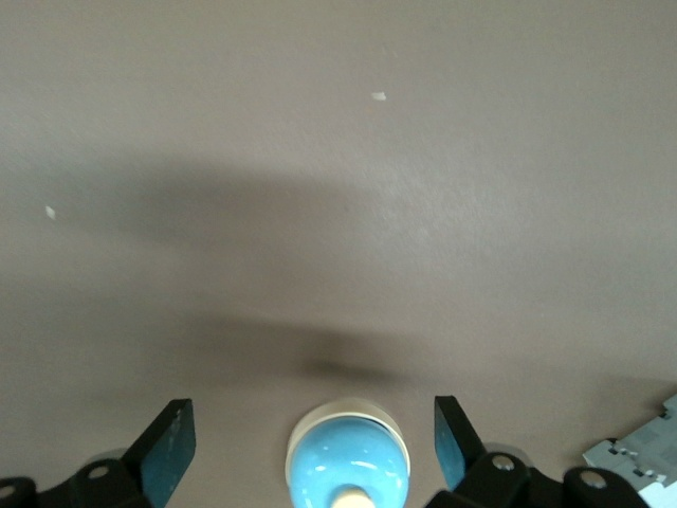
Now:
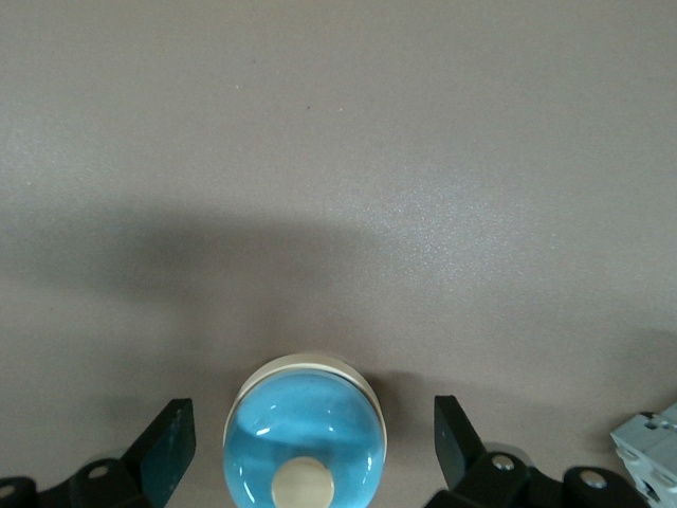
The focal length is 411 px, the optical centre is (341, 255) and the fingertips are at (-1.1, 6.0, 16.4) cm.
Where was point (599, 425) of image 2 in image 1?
[573, 449]
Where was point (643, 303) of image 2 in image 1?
[614, 355]
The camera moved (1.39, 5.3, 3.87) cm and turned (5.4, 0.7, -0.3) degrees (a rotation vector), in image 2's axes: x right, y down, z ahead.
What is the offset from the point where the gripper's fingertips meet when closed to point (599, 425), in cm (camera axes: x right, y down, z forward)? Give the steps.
In image 1: (573, 449)
Lens distortion: small
With the camera's turn undone = (573, 449) rotated by (-5.4, -0.7, 0.3) degrees = (577, 498)
Parallax in y = 498 - 425 = 73 px
Pixels from centre = 498 - 255 = 243 px
Depth = (focal length × move down - pixels from centre × move ahead) / parallax = (411 × 5.3 - 243 × 3.87) / 73 = (2178.3 - 940.41) / 73 = 1237.89 / 73 = 17.0 cm
Right of the camera = (x - centre x) × depth / focal length = (599 - 341) × 17.0 / 411 = 10.7 cm
Down from the camera = (y - centre y) × depth / focal length = (425 - 255) × 17.0 / 411 = 7.0 cm
Offset = (right, down, depth) - fingertips = (10.7, 7.0, 17.0) - (-1.1, 6.0, 16.4) = (11.8, 1.0, 0.6) cm
Would closing now pinch that exact spot? no
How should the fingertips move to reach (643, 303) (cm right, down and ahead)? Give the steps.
In image 1: (614, 355)
Lens distortion: small
With the camera's turn undone = (614, 355) rotated by (-5.4, -0.7, 0.3) degrees = (614, 398)
Parallax in y = 398 - 303 = 95 px
Pixels from centre = 398 - 255 = 143 px
Depth = (focal length × move down - pixels from centre × move ahead) / parallax = (411 × 5.3 - 143 × 3.87) / 95 = (2178.3 - 553.41) / 95 = 1624.89 / 95 = 17.1 cm
Right of the camera ≈ 12.7 cm
Down from the camera ≈ 2.0 cm
Offset = (right, down, depth) - fingertips = (12.7, 2.0, 17.1) - (-1.1, 6.0, 16.4) = (13.8, -4.0, 0.7) cm
Would closing now pinch that exact spot? no
